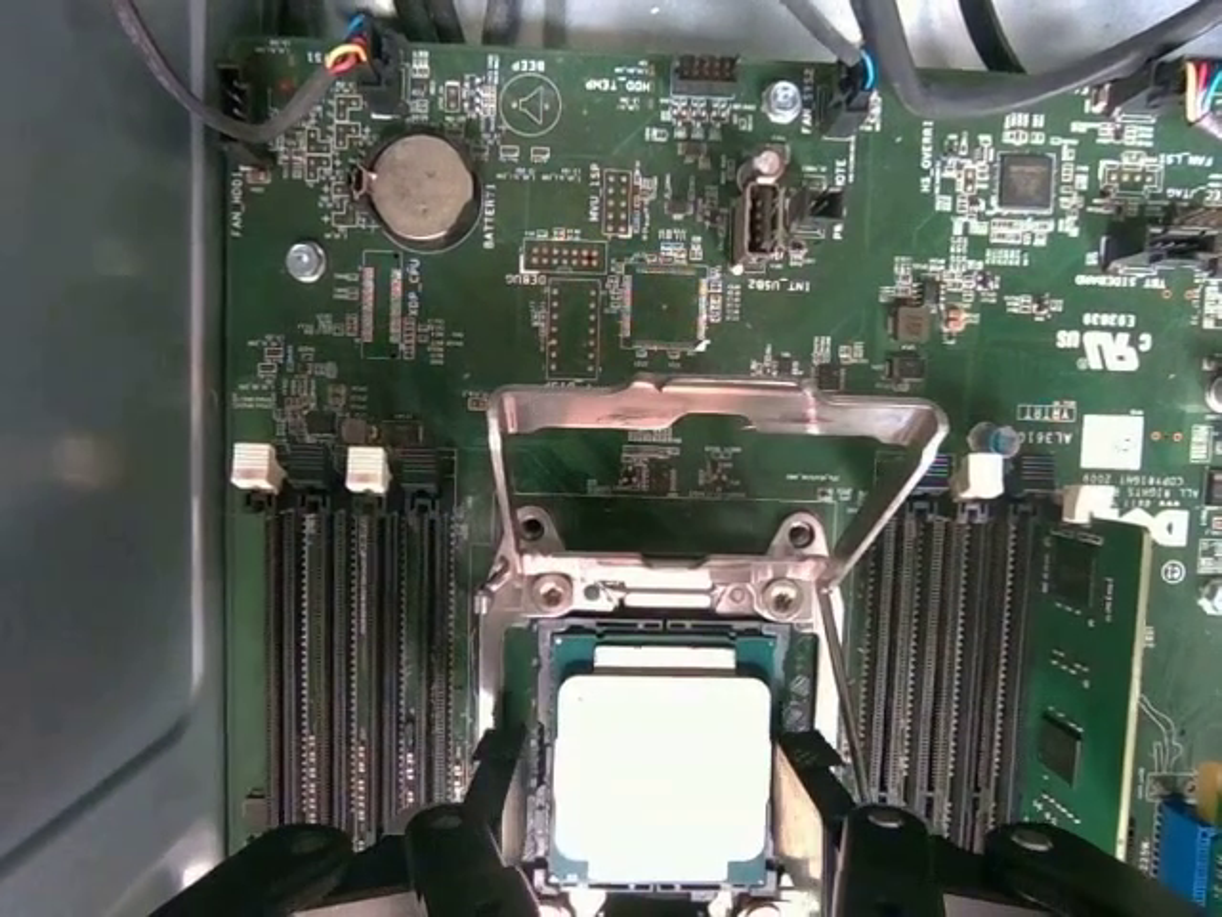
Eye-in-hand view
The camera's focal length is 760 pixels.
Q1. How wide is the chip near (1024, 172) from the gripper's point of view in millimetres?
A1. Around 11 mm

